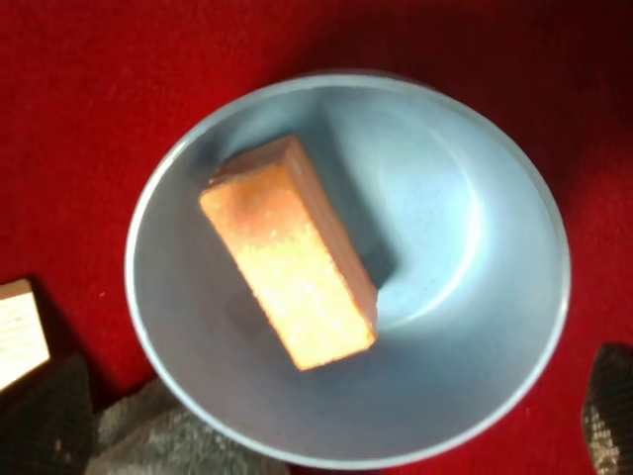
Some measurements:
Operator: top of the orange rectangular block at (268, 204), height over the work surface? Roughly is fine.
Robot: 4cm
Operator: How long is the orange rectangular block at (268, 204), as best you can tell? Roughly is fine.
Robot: 7cm
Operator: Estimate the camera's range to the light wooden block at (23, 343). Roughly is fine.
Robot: 23cm
